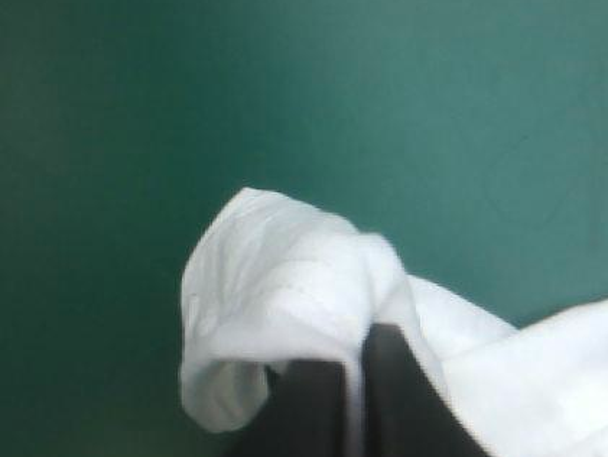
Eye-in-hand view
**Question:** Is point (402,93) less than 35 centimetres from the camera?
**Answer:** yes

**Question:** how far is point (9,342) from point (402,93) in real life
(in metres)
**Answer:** 0.155 metres

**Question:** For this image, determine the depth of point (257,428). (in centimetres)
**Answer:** 8.6 centimetres

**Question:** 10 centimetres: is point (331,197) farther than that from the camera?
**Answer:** yes

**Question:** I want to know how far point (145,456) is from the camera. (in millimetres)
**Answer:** 238 millimetres

